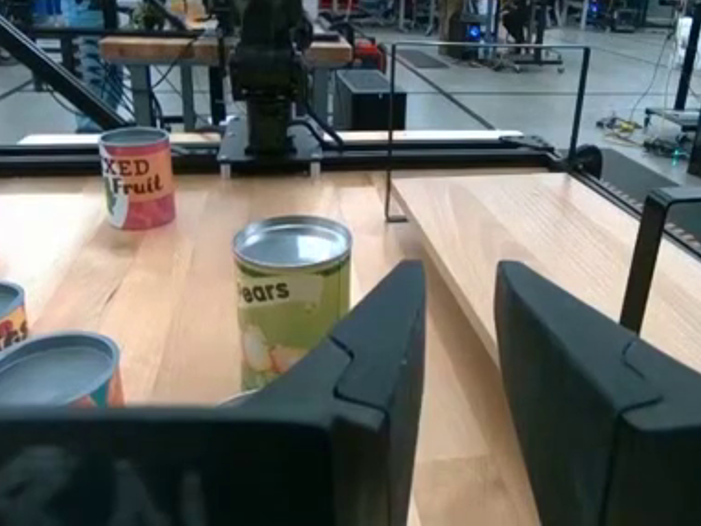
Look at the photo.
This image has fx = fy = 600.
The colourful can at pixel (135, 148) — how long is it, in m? 0.098 metres
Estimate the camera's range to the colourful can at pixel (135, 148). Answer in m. 0.542 metres
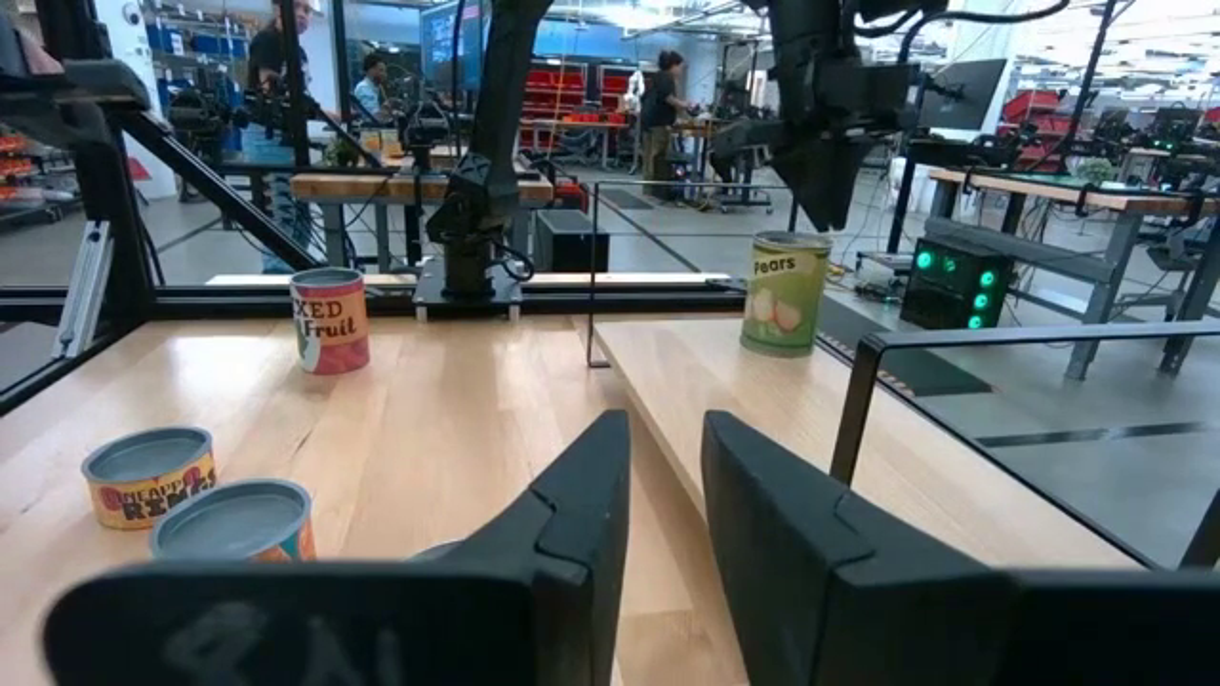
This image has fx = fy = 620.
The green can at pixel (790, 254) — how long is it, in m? 0.107 metres
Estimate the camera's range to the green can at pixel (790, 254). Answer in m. 0.512 metres
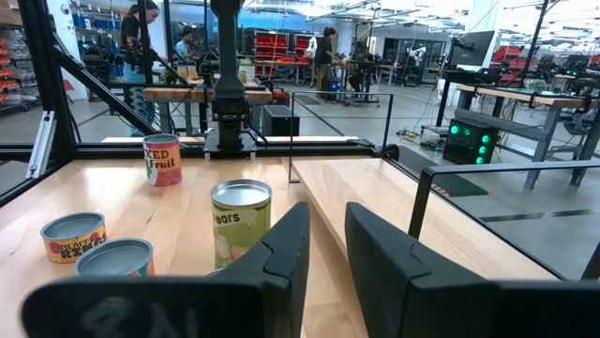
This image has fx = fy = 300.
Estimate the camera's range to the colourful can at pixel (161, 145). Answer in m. 0.542 metres
